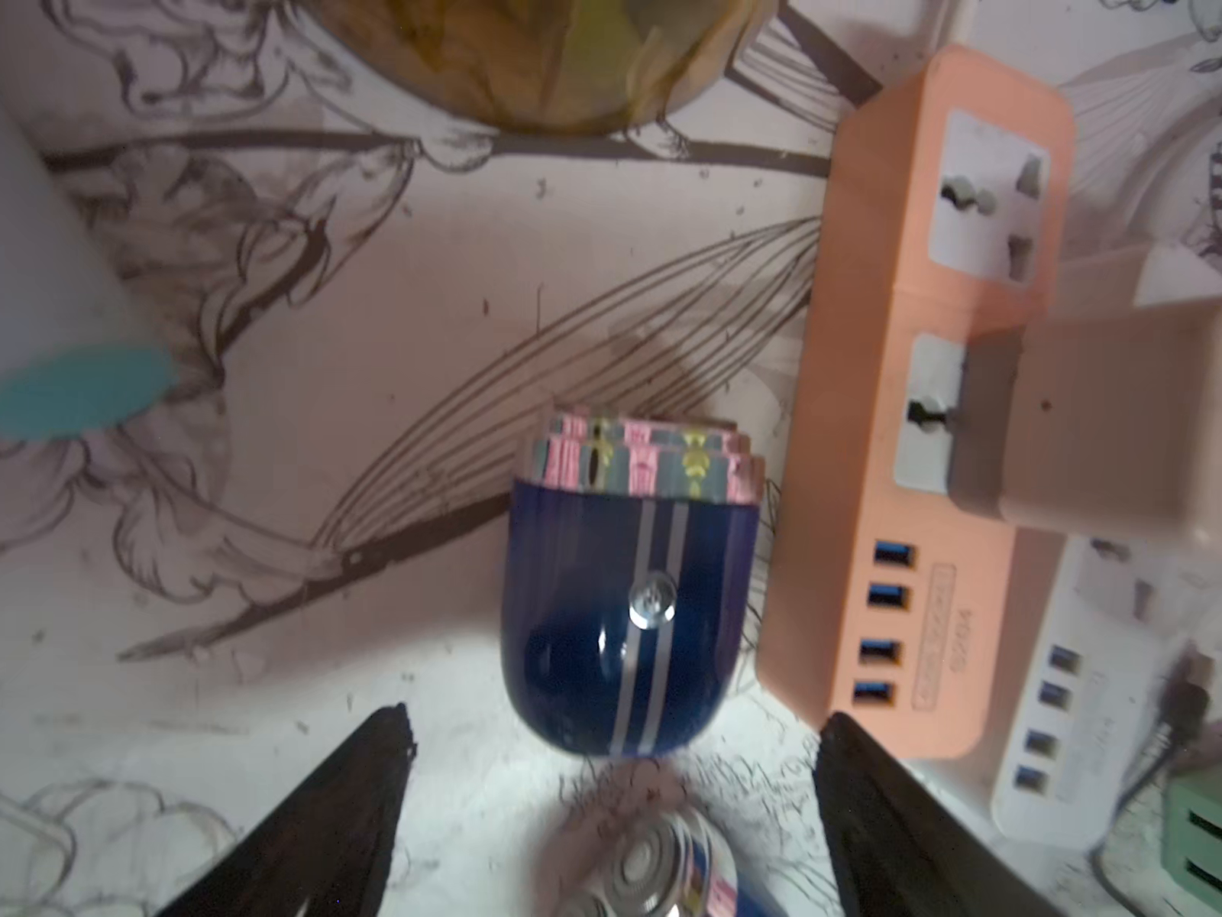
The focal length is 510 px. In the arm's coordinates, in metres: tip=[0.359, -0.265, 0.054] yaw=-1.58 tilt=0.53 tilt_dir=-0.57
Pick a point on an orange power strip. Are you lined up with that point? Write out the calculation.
Orange power strip: pixel (899, 475)
Going straight down, the gripper lands at: (602, 714)
Offset right in the picture ~ 0.072 m
Offset up in the picture ~ 0.044 m
Picture right, in the arm's axes = (cos(yaw), sin(yaw)) = (cos(-1.58), sin(-1.58)) = (-0.009, -1.000)
Picture up, in the arm's axes = (-sin(yaw), cos(yaw)) = (1.000, -0.009)
Move = offset right * picture right + offset up * picture up = 0.072 * (-0.009, -1.000) + 0.044 * (1.000, -0.009) = (0.043, -0.072) m
Goal = tip + move = (0.359, -0.265) + (0.043, -0.072) = (0.402, -0.337) m
Distance to move = sqrt(0.043**2 + (-0.072)**2) = 0.084 m
Lined up (within 0.02 m)? 0.084 >= 0.02, so no
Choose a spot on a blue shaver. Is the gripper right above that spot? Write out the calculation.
Blue shaver: pixel (628, 602)
Going straight down, the gripper lands at: (602, 714)
Offset right in the picture ~ 0.005 m
Offset up in the picture ~ 0.021 m
Picture right, in the arm's axes = (cos(yaw), sin(yaw)) = (cos(-1.58), sin(-1.58)) = (-0.009, -1.000)
Picture up, in the arm's axes = (-sin(yaw), cos(yaw)) = (1.000, -0.009)
Move = offset right * picture right + offset up * picture up = 0.005 * (-0.009, -1.000) + 0.021 * (1.000, -0.009) = (0.021, -0.005) m
Goal = tip + move = (0.359, -0.265) + (0.021, -0.005) = (0.380, -0.270) m
Distance to move = sqrt(0.021**2 + (-0.005)**2) = 0.022 m
Lined up (within 0.02 m)? 0.022 >= 0.02, so no
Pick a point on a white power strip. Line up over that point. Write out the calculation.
White power strip: pixel (1058, 714)
Going straight down, the gripper lands at: (602, 714)
Offset right in the picture ~ 0.128 m
Offset up in the picture ~ -0.019 m
Picture right, in the arm's axes = (cos(yaw), sin(yaw)) = (cos(-1.58), sin(-1.58)) = (-0.009, -1.000)
Picture up, in the arm's axes = (-sin(yaw), cos(yaw)) = (1.000, -0.009)
Move = offset right * picture right + offset up * picture up = 0.128 * (-0.009, -1.000) + (-0.019) * (1.000, -0.009) = (-0.020, -0.128) m
Goal = tip + move = (0.359, -0.265) + (-0.020, -0.128) = (0.339, -0.393) m
Distance to move = sqrt((-0.020)**2 + (-0.128)**2) = 0.130 m
Lined up already (within 0.02 m)? 0.130 >= 0.02, so no
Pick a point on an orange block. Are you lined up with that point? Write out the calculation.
Orange block: pixel (862, 413)
Going straight down, the gripper lands at: (602, 714)
Offset right in the picture ~ 0.064 m
Offset up in the picture ~ 0.058 m
Picture right, in the arm's axes = (cos(yaw), sin(yaw)) = (cos(-1.58), sin(-1.58)) = (-0.009, -1.000)
Picture up, in the arm's axes = (-sin(yaw), cos(yaw)) = (1.000, -0.009)
Move = offset right * picture right + offset up * picture up = 0.064 * (-0.009, -1.000) + 0.058 * (1.000, -0.009) = (0.057, -0.065) m
Goal = tip + move = (0.359, -0.265) + (0.057, -0.065) = (0.416, -0.330) m
Distance to move = sqrt(0.057**2 + (-0.065)**2) = 0.086 m
Lined up (within 0.02 m)? 0.086 >= 0.02, so no
